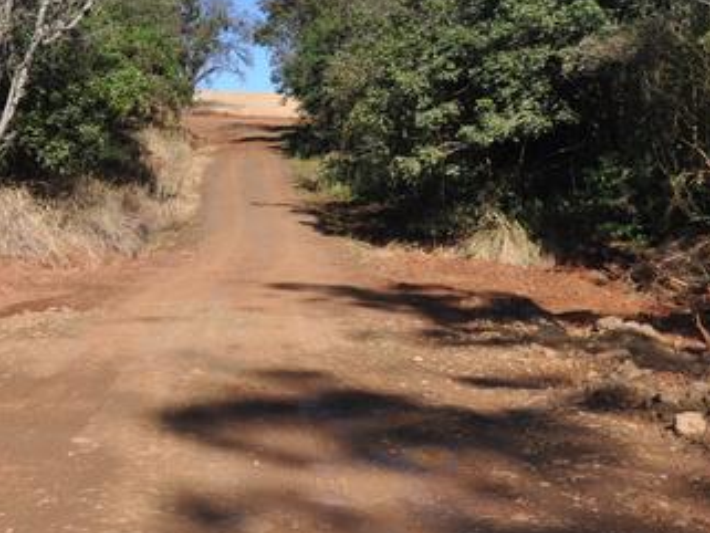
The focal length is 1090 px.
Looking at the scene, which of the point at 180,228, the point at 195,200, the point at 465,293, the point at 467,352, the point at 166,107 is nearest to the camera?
the point at 467,352

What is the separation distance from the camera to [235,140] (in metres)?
51.0

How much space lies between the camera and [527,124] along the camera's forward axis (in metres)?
18.9

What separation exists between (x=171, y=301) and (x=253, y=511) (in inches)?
303

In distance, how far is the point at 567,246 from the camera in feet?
65.5

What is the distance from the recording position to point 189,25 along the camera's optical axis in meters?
55.3

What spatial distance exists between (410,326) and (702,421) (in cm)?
471

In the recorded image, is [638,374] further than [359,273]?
No

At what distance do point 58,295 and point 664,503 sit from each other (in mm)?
9185

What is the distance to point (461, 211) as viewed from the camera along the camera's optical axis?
2112 centimetres

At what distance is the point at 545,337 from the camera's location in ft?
36.6

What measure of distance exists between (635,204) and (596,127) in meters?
1.82

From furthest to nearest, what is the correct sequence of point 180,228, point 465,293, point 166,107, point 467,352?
point 166,107 → point 180,228 → point 465,293 → point 467,352

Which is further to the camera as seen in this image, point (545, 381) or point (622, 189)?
point (622, 189)

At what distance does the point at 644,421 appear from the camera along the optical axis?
7994 millimetres

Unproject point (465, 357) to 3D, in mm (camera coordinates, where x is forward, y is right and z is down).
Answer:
(10282, 1010, 840)

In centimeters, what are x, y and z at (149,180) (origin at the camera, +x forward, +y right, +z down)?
(2892, -551, -232)

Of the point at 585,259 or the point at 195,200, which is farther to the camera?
the point at 195,200

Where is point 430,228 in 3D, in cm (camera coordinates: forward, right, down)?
(2179, 145, -74)

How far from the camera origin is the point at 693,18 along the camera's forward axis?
1611cm

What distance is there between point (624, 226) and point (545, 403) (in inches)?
432

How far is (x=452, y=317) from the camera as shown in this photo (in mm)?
12824

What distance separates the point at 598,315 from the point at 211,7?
4594 cm
